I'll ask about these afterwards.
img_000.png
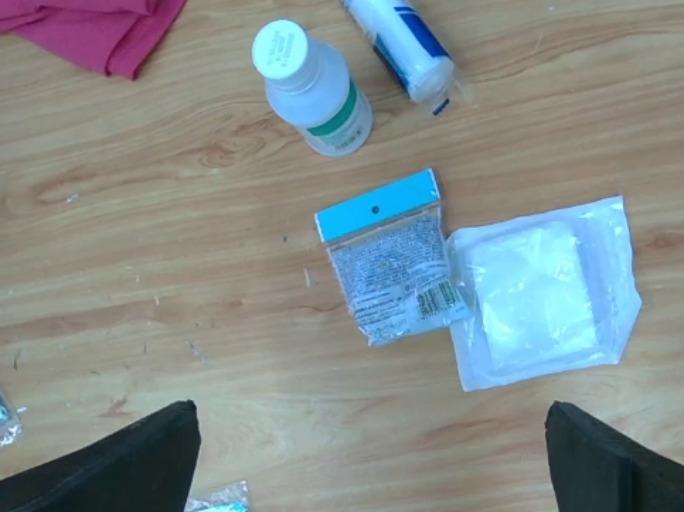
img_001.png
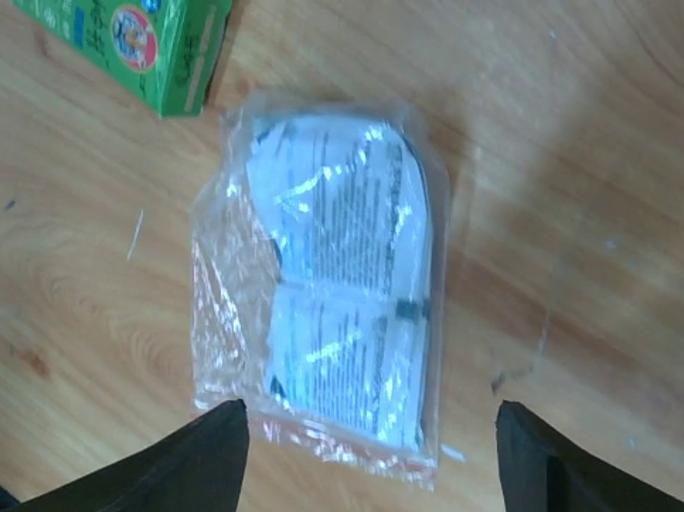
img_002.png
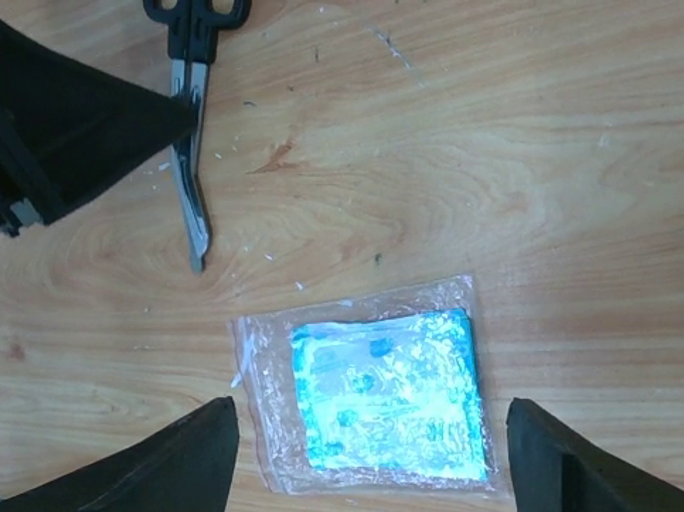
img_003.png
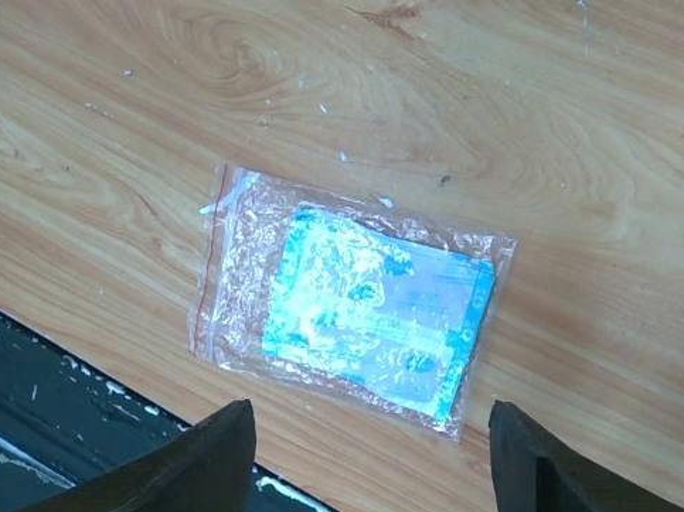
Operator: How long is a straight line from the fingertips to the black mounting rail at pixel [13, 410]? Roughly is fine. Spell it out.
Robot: two hundred sixty-five millimetres
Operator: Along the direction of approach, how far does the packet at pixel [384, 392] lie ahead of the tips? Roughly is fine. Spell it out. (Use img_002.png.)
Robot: sixty-seven millimetres
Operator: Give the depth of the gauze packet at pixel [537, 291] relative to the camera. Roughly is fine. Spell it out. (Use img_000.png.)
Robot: three hundred forty-one millimetres
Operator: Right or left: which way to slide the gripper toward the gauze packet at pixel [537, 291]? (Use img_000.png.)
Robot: right
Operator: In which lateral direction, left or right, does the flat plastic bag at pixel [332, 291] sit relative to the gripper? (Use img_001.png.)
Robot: left
